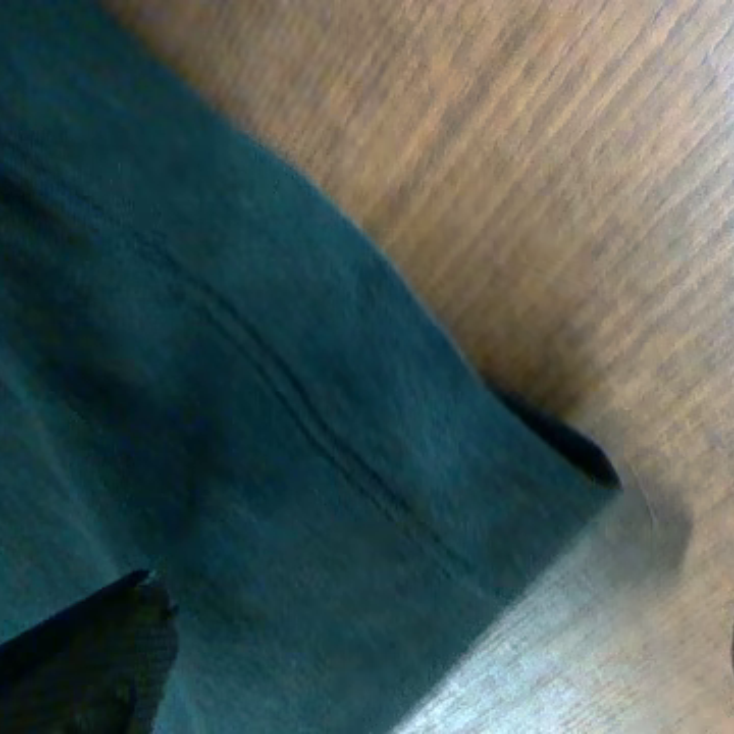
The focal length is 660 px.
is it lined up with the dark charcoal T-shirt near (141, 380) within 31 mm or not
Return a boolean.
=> false
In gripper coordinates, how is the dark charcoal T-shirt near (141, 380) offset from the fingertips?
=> left by 47 mm, up by 28 mm, forward by 17 mm
